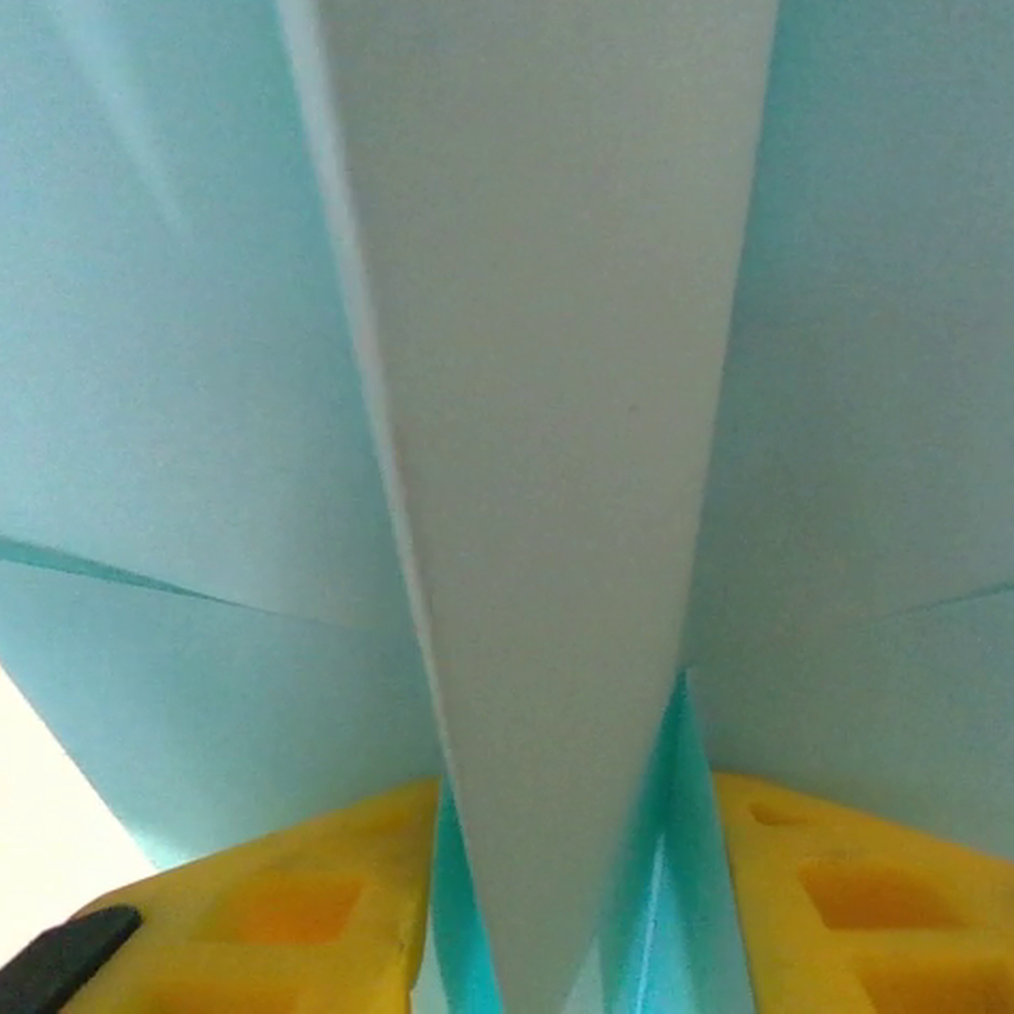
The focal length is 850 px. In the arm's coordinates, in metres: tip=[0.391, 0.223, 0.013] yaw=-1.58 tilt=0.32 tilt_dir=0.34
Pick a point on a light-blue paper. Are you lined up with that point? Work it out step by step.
Light-blue paper: at (970, 552)
Spot straight below the gripper: (576, 821)
Offset right in the image ≈ 0.040 m
Offset up in the image ≈ 0.031 m
Image right, in the arm's axes = (cos(yaw), sin(yaw)) = (cos(-1.58), sin(-1.58)) = (-0.009, -1.000)
Image up, in the arm's axes = (-sin(yaw), cos(yaw)) = (1.000, -0.009)
Move = offset right * image right + offset up * image up = 0.040 * (-0.009, -1.000) + 0.031 * (1.000, -0.009) = (0.031, -0.040) m
New position = tip + move = (0.391, 0.223) + (0.031, -0.040) = (0.422, 0.183) m
Distance to move = sqrt(0.031^2 + (-0.040)^2) = 0.051 m
Lined up (within 0.02 m)? 0.051 >= 0.02, so no
